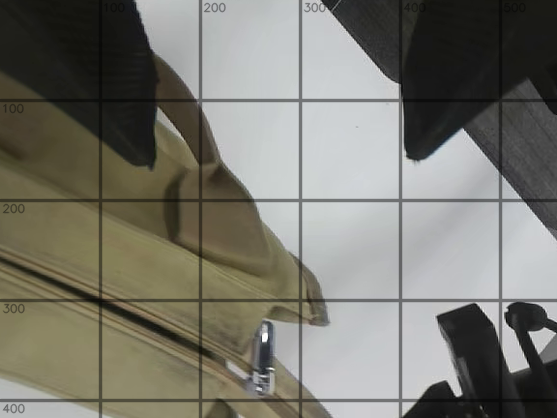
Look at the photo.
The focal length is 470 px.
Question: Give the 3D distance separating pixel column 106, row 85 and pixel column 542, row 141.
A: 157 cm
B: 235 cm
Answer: A

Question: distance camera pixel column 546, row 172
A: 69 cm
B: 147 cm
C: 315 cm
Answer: B

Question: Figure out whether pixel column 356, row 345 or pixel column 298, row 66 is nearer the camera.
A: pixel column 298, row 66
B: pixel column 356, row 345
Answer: A

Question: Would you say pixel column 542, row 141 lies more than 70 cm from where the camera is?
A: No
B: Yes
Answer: B

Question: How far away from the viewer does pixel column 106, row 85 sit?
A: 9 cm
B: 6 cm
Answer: A

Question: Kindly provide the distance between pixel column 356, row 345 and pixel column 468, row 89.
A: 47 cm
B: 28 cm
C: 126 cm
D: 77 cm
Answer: A

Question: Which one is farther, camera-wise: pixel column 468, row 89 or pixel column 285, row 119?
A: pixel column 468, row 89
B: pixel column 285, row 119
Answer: B

